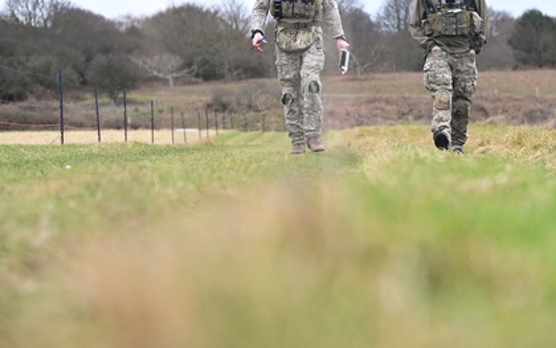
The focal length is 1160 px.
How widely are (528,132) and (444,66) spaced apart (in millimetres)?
5091

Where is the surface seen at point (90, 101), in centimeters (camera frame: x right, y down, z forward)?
(-1137, -449, 7263)

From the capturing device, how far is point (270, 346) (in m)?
2.87

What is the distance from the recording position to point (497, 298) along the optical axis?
3.22 metres

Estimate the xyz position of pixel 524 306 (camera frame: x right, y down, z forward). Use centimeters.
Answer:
(65, 35, 307)

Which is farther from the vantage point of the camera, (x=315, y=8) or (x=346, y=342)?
(x=315, y=8)

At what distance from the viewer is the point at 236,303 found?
123 inches

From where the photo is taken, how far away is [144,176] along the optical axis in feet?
30.3

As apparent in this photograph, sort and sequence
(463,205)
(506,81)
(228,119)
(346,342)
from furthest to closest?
(506,81), (228,119), (463,205), (346,342)

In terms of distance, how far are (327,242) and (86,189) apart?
4.46 metres

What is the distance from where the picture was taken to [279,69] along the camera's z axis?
1535 cm

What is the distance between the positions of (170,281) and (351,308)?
55 centimetres

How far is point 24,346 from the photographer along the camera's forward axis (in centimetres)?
352

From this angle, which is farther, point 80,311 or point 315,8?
point 315,8

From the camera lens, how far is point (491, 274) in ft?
11.3

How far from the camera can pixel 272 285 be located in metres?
3.15

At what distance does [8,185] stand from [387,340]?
20.1 ft

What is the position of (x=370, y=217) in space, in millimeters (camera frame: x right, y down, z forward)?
(315, 150, 3993)

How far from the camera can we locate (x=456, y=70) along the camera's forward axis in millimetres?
14529

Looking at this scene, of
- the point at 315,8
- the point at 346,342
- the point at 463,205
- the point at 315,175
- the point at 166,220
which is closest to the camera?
the point at 346,342

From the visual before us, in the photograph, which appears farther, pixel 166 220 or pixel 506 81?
pixel 506 81

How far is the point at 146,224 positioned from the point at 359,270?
278 centimetres

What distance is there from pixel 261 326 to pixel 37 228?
3.20 m
